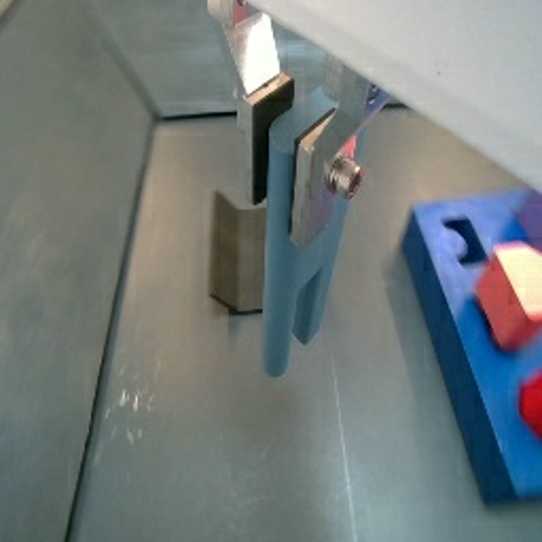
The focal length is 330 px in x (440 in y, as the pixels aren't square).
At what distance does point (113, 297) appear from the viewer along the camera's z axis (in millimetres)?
391

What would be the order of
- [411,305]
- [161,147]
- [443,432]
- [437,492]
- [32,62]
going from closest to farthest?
1. [437,492]
2. [443,432]
3. [411,305]
4. [32,62]
5. [161,147]

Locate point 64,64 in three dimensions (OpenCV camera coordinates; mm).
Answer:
(-285, -223, 466)

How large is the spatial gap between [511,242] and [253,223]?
0.293 m

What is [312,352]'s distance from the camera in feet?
1.179

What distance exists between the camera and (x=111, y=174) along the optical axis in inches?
17.86

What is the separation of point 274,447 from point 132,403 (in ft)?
0.495

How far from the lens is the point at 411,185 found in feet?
1.525

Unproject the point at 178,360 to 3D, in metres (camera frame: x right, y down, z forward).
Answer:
(-0.094, 0.072, 0.362)

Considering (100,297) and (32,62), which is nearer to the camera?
(100,297)

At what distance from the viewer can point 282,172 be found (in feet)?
0.428

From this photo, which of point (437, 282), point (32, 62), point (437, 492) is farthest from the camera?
point (32, 62)

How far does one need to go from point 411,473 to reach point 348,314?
0.134 meters

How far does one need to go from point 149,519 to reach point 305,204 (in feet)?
0.912

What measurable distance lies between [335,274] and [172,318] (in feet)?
0.650

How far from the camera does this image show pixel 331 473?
305 millimetres

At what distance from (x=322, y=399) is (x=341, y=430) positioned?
2.9cm

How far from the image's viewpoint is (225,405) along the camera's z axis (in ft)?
1.109

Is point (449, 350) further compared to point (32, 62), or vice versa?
point (32, 62)

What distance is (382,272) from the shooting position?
0.402 m

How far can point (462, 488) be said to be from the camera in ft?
0.965

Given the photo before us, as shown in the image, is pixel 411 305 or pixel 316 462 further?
pixel 411 305

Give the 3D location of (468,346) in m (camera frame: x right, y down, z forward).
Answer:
(0.187, 0.050, 0.301)
